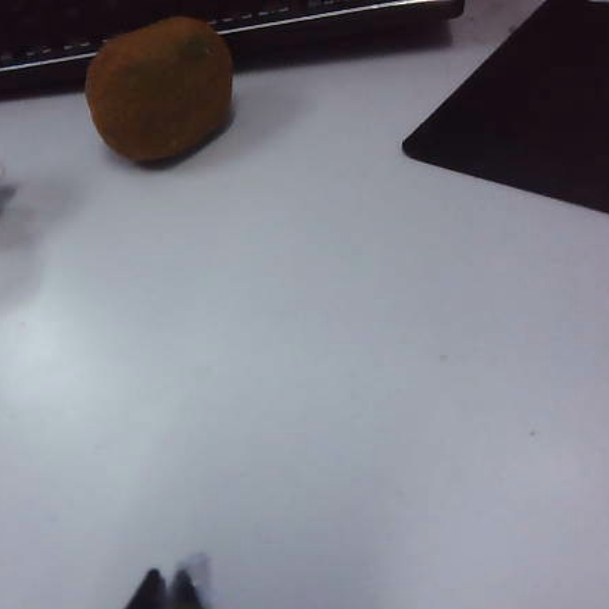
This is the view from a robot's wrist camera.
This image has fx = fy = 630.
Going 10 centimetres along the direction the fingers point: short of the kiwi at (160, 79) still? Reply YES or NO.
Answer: YES
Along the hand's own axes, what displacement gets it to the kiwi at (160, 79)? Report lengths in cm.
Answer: It's 2.4 centimetres left, 3.1 centimetres up and 22.9 centimetres forward in the gripper's frame.
